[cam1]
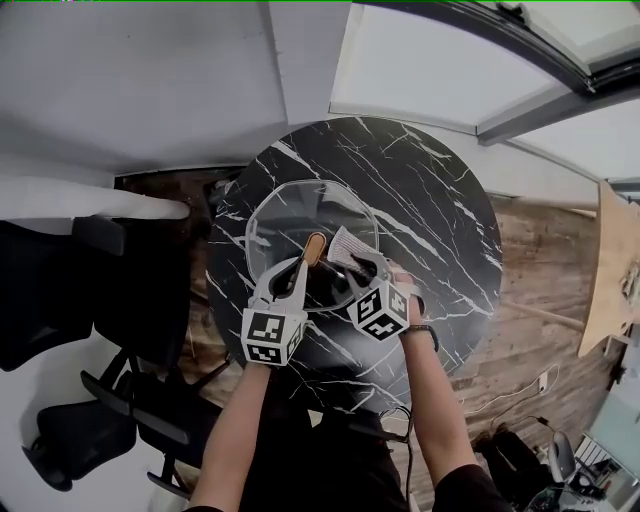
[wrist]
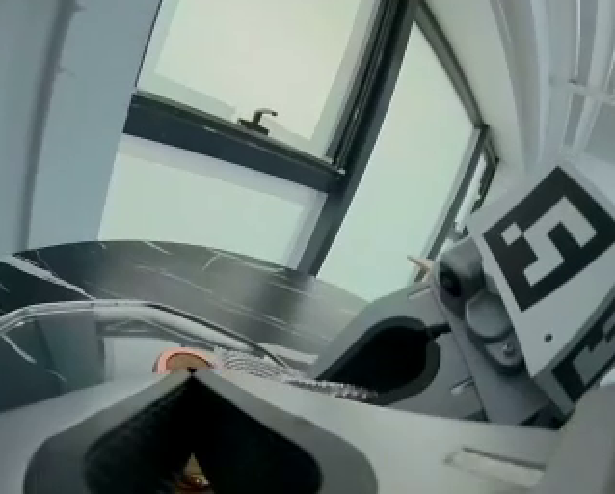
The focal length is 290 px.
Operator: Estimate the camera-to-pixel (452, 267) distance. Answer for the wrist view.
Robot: Relative to the camera, pixel (452, 267) sits at a depth of 15.8 centimeters.
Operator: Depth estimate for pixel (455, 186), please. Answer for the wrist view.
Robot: The camera sees pixel (455, 186) at a depth of 239.2 centimeters.
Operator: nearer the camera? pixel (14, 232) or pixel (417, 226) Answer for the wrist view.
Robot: Looking at pixel (14, 232) and pixel (417, 226), what sits nearer the lens is pixel (14, 232).
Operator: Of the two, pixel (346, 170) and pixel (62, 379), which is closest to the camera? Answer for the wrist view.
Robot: For pixel (346, 170) versus pixel (62, 379), closer to the camera is pixel (62, 379).
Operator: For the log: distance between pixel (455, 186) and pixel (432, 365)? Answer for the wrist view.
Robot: distance from pixel (455, 186) to pixel (432, 365) is roughly 255.9 centimeters
